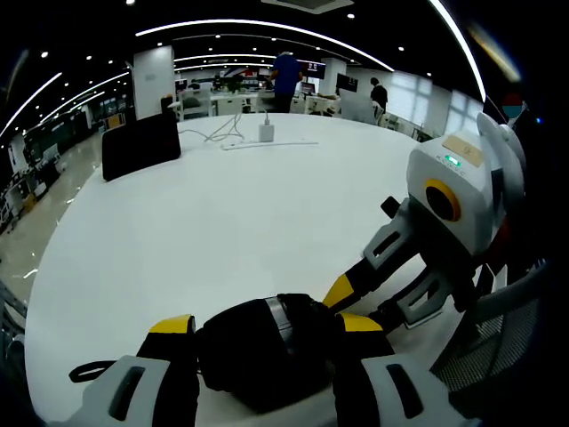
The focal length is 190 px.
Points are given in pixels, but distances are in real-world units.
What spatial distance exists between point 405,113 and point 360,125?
4.782m

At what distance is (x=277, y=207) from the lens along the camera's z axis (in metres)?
0.282

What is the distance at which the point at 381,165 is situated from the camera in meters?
0.481

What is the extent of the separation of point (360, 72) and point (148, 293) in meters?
7.027

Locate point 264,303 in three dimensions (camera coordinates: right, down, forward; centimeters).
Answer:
(-0.5, 3.8, 8.4)

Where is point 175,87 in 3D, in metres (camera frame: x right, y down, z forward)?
(-2.732, -3.776, 3.706)

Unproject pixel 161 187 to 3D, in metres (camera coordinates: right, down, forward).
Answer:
(-0.215, -0.070, 0.311)

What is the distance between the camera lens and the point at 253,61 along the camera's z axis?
14.793ft

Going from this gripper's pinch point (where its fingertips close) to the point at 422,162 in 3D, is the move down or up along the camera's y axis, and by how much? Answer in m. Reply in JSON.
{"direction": "up", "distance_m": 0.095}

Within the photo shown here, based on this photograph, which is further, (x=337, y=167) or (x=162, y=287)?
(x=337, y=167)

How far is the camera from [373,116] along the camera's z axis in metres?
1.250

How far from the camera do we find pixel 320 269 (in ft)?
0.661

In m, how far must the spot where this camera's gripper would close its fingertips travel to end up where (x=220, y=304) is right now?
0.075

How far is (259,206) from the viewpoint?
0.280 metres

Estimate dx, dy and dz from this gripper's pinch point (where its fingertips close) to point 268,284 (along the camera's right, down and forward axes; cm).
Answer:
(-0.9, 0.2, 7.0)

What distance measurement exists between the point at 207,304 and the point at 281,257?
9.6 centimetres

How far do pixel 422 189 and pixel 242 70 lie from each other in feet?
22.542

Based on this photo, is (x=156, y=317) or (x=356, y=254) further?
(x=356, y=254)

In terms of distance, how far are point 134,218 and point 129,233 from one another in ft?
0.116

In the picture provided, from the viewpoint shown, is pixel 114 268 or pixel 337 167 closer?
pixel 114 268

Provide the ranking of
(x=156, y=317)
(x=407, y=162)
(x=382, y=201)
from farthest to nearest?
(x=407, y=162) > (x=382, y=201) > (x=156, y=317)

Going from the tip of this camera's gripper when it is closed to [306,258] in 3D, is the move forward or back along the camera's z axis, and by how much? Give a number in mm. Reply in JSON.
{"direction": "forward", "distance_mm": 98}

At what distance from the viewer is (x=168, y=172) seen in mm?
359

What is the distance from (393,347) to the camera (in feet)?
0.424

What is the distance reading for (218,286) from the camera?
178 mm

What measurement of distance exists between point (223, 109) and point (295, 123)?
7.908 ft

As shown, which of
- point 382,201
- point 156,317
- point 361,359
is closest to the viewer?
point 361,359
